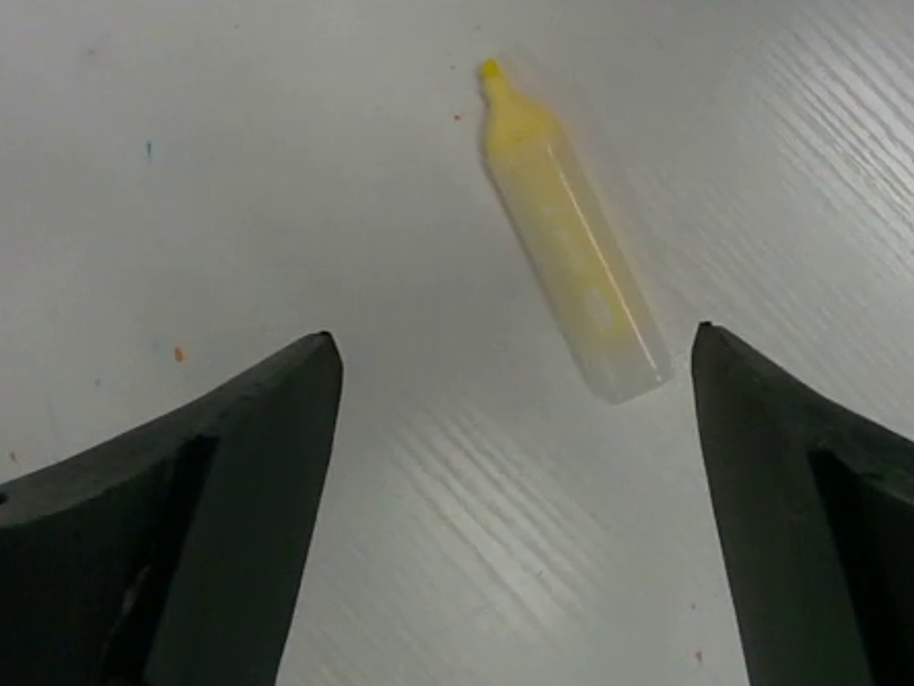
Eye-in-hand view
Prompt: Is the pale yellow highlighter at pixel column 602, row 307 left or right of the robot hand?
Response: right

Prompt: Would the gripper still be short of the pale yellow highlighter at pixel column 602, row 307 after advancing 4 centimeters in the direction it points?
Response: yes

